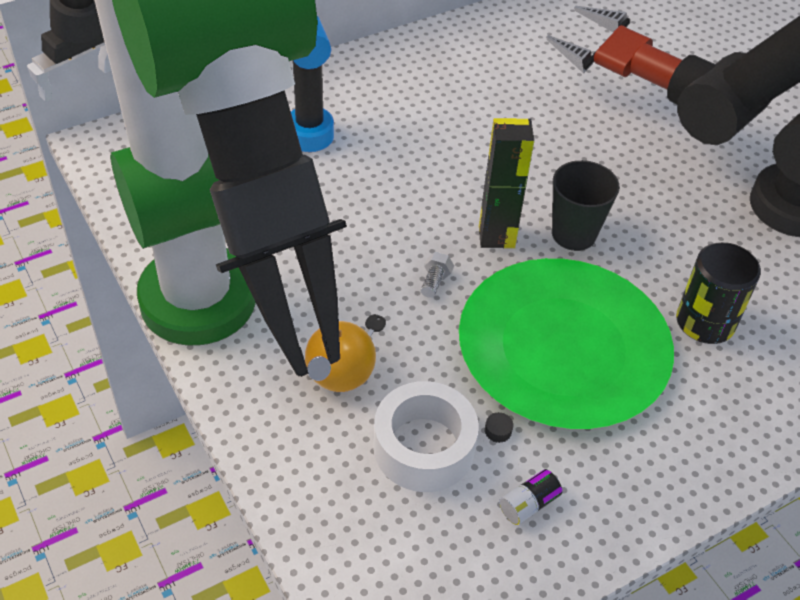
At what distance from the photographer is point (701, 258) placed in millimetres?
1228

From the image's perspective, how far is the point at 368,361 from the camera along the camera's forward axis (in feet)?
3.883

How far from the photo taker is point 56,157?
4.779 ft

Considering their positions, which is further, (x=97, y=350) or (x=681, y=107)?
(x=97, y=350)

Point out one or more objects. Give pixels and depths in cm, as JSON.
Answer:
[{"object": "cup", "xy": [584, 189], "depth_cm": 137.9}, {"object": "battery", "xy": [530, 496], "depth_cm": 110.6}]

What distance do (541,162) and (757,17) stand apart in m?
0.532

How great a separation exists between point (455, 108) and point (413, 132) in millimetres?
84

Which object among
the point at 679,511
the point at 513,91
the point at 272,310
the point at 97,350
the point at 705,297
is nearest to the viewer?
the point at 272,310

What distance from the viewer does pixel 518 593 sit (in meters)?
1.070

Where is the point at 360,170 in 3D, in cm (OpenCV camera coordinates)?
(-5.5, -17.9, 146.1)

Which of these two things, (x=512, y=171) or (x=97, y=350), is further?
(x=97, y=350)

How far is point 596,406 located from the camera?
1209 millimetres

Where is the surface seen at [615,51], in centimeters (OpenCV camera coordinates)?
(30.2, -34.9, 148.2)

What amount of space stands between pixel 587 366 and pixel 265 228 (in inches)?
23.30

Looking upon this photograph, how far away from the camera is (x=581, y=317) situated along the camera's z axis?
1.301 metres

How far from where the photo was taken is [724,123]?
1.375 m

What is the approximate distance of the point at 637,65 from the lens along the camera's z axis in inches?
57.57

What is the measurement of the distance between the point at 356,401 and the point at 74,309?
49.42 inches
